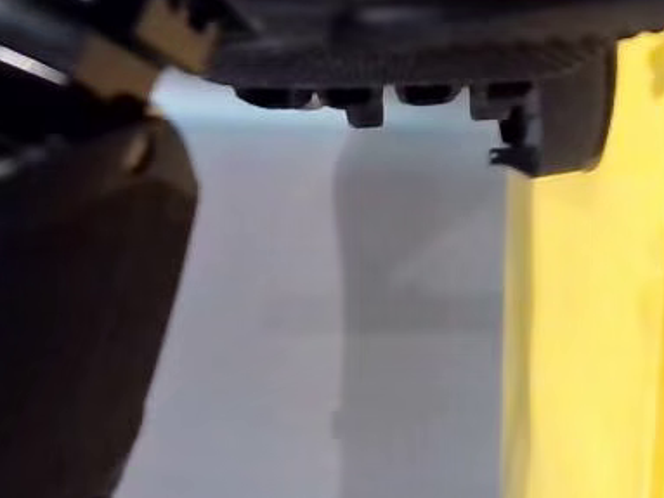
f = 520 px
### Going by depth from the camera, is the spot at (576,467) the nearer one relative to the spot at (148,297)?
No

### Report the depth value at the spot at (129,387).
6.7 centimeters

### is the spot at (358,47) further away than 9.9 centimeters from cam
No

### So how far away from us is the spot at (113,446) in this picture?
6.9 centimeters

